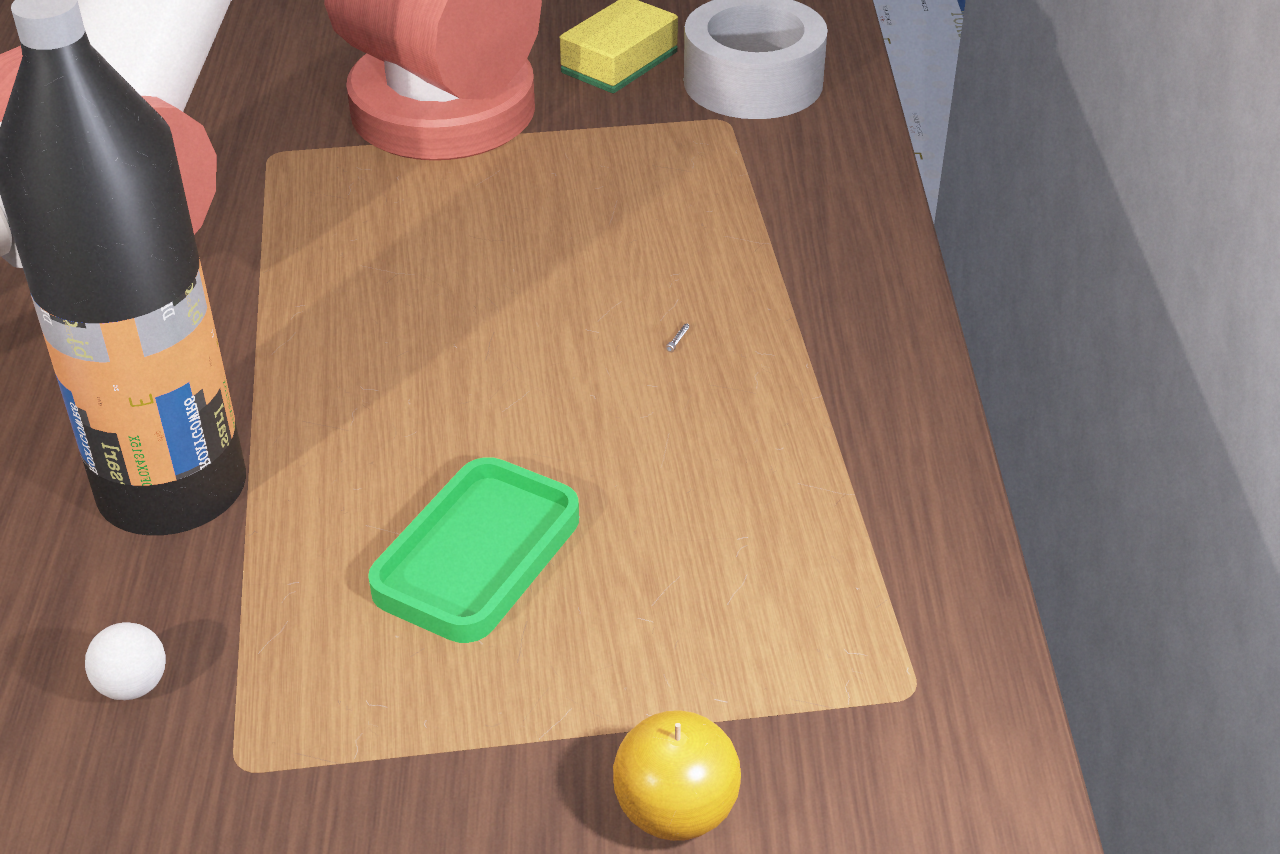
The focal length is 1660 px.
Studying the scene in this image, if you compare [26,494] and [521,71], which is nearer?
[26,494]

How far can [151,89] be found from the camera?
3.289 feet

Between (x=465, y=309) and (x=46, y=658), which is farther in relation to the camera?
(x=465, y=309)

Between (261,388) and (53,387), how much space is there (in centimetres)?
13.2

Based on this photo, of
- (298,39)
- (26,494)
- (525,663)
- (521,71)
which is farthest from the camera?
(298,39)

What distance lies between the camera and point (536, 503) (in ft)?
3.172

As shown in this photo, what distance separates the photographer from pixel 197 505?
3.109 ft

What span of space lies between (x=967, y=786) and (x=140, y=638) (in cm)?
42.4

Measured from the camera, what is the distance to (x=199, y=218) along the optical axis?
1049 millimetres

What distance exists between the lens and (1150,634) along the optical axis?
55.43 inches

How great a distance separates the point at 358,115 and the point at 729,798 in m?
0.674

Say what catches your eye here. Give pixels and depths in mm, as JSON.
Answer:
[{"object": "ball", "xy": [125, 661], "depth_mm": 838}]

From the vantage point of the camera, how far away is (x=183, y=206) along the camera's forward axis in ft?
2.802

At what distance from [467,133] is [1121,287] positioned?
0.612 meters

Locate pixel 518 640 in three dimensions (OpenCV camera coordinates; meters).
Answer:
(-0.065, 0.115, 0.893)

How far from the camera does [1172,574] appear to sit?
135.0 cm

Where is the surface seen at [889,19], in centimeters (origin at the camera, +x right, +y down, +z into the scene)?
(47.1, -76.9, 313.2)

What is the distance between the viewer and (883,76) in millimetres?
1334
